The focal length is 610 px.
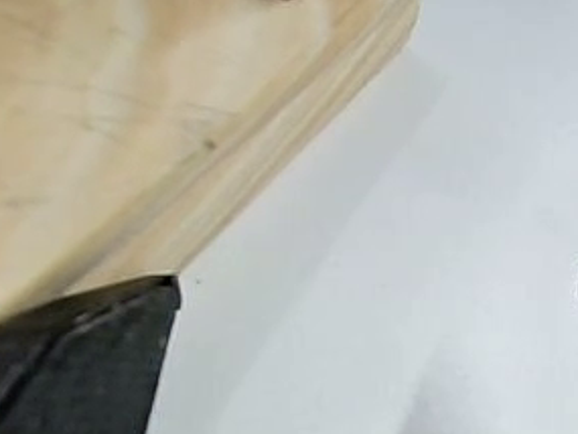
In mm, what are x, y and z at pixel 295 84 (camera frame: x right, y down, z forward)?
(2, -30, 142)

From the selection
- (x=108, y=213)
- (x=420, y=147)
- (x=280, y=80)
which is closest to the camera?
(x=108, y=213)

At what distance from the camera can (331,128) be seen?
193mm

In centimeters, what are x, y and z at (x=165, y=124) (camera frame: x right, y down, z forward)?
(-2.1, -1.6, 11.5)

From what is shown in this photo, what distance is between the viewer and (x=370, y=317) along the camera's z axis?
0.472 feet

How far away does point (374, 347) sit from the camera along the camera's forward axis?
0.138 meters

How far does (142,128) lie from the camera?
0.113m

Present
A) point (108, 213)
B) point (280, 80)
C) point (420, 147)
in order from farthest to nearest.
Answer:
1. point (420, 147)
2. point (280, 80)
3. point (108, 213)

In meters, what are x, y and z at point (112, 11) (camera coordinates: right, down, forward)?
(-0.035, -0.042, 0.136)

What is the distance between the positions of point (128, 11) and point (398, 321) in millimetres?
90

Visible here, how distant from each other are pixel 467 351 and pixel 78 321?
95mm

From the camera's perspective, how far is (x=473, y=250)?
16.9cm

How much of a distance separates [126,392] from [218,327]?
0.156 ft

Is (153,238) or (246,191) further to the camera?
(246,191)

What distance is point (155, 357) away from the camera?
0.310ft

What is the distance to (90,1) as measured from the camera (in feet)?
0.446

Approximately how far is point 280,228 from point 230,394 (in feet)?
0.158

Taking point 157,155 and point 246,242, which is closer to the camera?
point 157,155

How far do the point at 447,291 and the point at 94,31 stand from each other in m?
0.099

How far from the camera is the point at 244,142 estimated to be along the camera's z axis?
0.129 meters

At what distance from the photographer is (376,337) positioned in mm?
140

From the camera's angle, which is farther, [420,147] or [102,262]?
[420,147]
